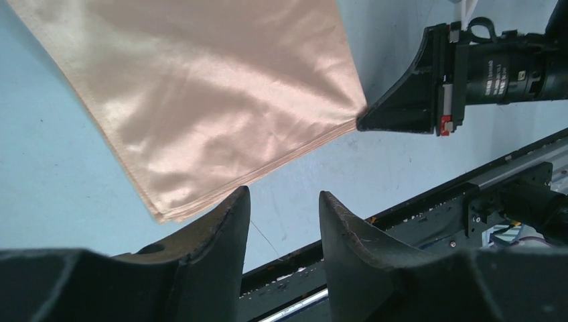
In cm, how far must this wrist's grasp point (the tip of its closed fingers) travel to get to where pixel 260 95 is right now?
16.7

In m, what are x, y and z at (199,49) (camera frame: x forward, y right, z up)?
(0.260, -0.078, 0.102)

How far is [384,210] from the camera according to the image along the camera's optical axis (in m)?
0.390

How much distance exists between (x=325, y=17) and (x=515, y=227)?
0.493 meters

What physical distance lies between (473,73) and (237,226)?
25.2 centimetres

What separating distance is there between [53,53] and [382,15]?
0.315 m

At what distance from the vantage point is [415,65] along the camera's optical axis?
27.5cm

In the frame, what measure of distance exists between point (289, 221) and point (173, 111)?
0.176 metres

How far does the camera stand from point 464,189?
43.8cm

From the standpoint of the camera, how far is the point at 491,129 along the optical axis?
430 mm

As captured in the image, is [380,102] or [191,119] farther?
[380,102]

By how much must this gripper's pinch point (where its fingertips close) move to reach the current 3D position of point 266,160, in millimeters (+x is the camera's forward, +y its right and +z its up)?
(161, -18, 20)

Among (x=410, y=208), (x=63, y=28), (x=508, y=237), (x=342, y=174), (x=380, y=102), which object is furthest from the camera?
(x=508, y=237)

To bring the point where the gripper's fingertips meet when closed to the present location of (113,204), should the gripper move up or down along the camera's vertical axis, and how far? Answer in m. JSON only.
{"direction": "down", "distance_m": 0.022}

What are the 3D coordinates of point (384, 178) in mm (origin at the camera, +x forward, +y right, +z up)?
(376, 129, -20)

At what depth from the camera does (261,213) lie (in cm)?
32.3

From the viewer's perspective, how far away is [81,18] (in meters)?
0.224

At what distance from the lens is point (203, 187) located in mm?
292

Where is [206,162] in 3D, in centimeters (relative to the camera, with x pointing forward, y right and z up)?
(28.8, -7.9, 0.0)

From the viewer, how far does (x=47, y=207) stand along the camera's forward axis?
0.810 feet

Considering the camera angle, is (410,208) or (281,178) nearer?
(281,178)

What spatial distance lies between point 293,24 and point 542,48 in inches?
8.44

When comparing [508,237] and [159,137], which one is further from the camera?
[508,237]

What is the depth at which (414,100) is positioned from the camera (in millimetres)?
293

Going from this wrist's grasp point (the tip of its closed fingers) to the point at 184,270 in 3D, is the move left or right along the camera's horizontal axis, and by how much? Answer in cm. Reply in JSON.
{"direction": "left", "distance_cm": 1.8}

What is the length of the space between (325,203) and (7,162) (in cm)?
26.3

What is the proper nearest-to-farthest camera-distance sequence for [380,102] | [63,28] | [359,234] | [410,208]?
1. [359,234]
2. [63,28]
3. [380,102]
4. [410,208]
